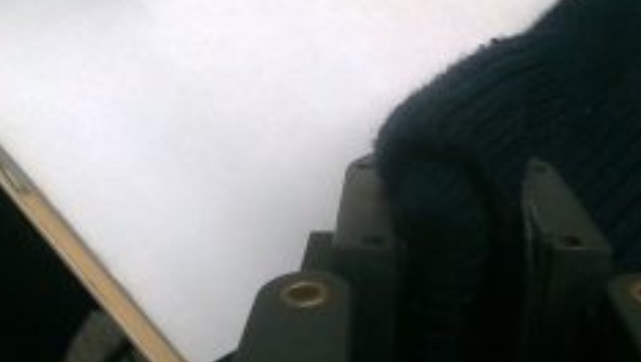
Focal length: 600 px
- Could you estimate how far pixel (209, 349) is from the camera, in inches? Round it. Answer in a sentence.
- The depth of pixel (209, 349) is 4 in.
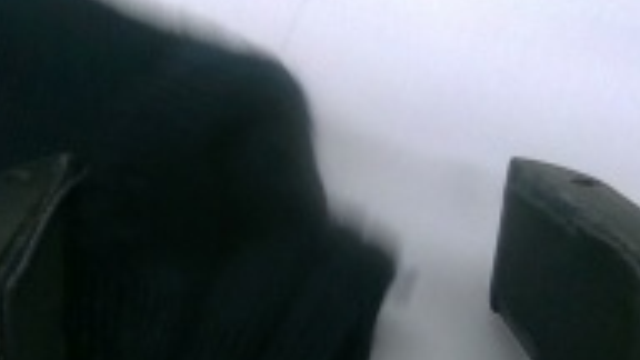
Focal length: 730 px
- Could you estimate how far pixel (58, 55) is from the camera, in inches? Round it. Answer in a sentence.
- The depth of pixel (58, 55) is 5 in.
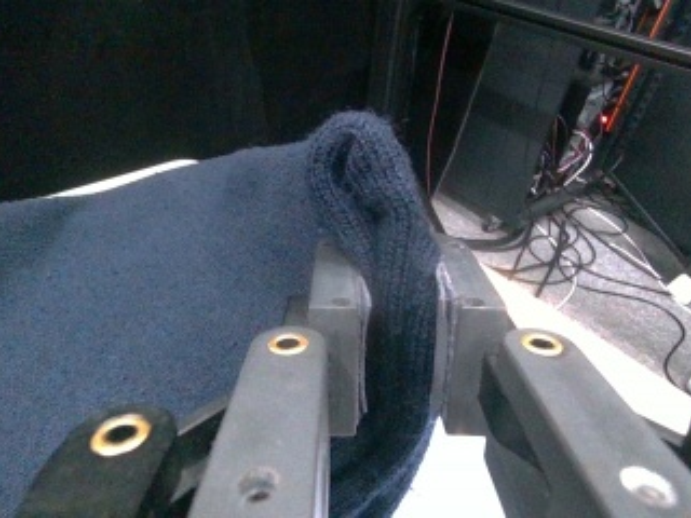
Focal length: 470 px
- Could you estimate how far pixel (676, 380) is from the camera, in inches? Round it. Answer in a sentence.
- The depth of pixel (676, 380) is 47 in.
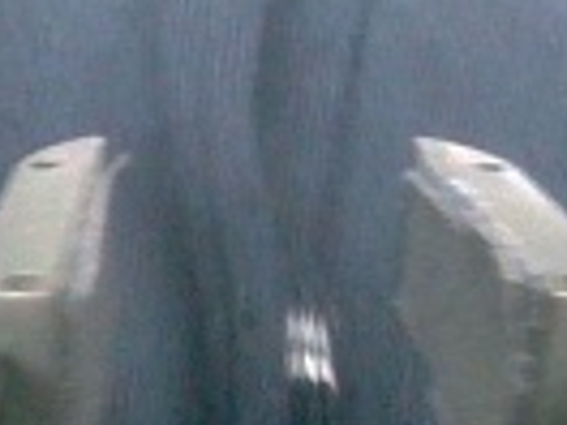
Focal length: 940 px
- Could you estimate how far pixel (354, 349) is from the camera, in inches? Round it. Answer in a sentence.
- The depth of pixel (354, 349) is 5 in.
